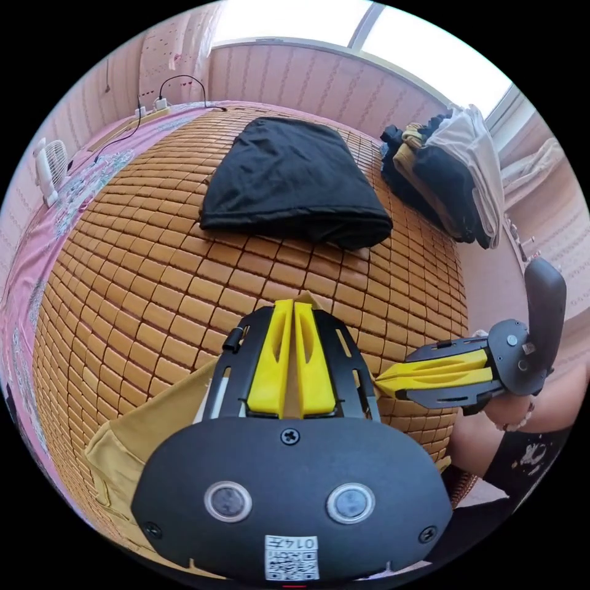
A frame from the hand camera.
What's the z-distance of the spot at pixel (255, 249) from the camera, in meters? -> 0.19
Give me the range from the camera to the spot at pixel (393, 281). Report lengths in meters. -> 0.22
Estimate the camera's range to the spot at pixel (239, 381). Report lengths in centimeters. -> 7
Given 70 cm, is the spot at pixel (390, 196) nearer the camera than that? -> yes
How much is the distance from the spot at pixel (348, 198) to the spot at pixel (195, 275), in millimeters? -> 199
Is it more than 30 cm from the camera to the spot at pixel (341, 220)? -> no
